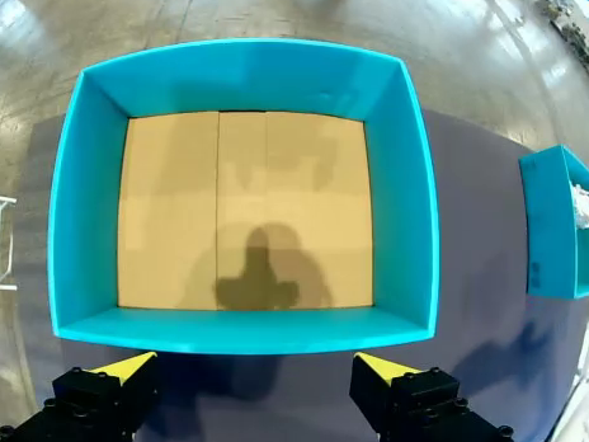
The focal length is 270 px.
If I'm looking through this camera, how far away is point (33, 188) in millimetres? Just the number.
298
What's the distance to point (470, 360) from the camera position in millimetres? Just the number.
370
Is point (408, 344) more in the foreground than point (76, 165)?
No.
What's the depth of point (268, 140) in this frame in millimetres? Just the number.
359
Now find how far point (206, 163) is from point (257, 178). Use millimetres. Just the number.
72
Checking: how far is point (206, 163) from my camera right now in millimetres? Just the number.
342
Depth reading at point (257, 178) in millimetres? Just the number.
349
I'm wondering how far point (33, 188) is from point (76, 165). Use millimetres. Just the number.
229
